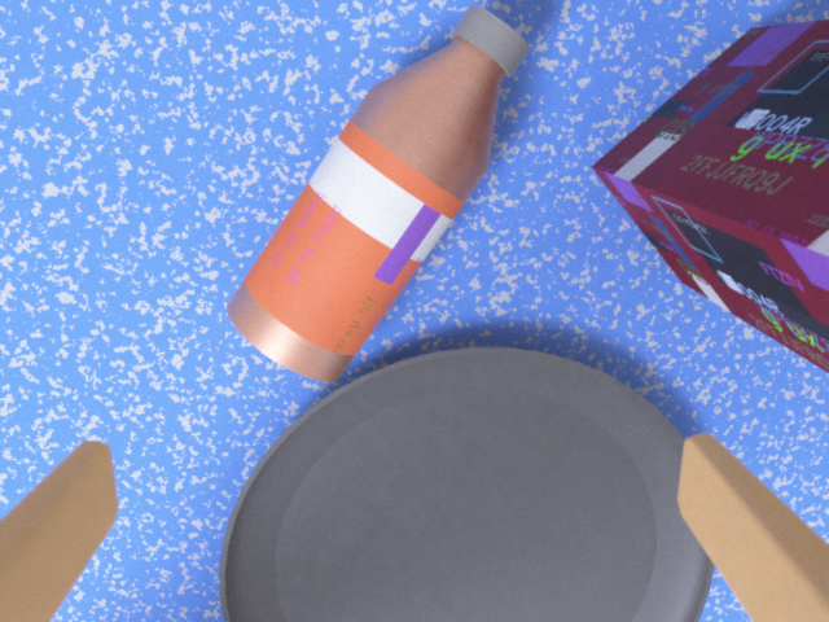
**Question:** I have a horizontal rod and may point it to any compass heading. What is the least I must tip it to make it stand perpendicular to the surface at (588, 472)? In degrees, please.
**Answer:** 90 deg.

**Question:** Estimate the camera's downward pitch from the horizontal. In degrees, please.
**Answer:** 72 deg.

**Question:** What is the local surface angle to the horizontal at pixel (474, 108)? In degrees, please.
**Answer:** 34 deg.

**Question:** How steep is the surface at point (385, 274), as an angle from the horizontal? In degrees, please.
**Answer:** 31 deg.

